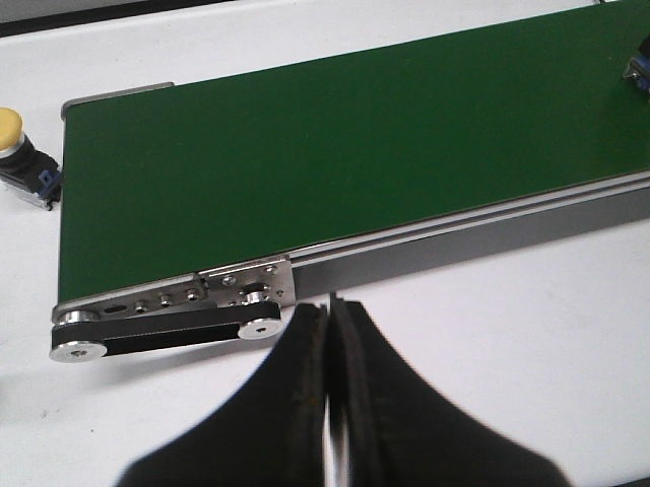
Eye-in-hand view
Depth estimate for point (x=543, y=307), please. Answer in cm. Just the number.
33.6
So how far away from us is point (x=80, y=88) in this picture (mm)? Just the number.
459
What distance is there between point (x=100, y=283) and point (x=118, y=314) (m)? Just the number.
0.020
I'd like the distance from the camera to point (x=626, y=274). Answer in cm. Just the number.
34.7
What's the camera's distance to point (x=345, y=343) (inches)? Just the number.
3.8
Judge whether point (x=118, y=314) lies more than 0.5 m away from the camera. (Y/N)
N
